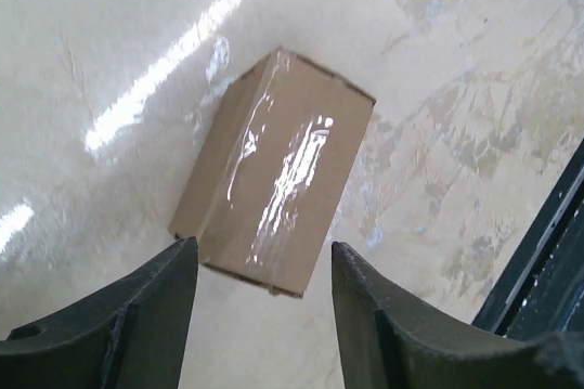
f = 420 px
How far ahead of your fingertips is the box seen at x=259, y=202, counting only the way the gripper faces?
Answer: Still 0.045 metres.
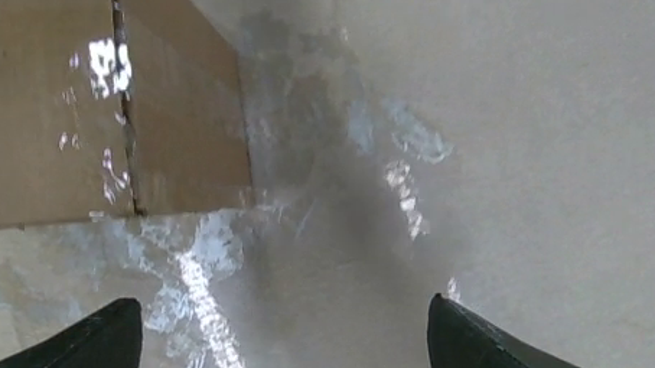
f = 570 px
How far ahead of your fingertips is the box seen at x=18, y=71, counting only the way the gripper faces?
Answer: Still 0.014 metres.
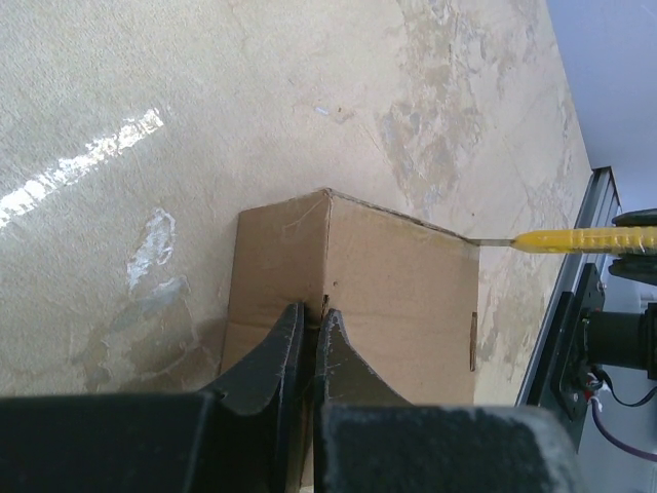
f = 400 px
How far ahead of your fingertips is the yellow knife, counting only the way the gripper faces?
Answer: Still 0.028 metres.
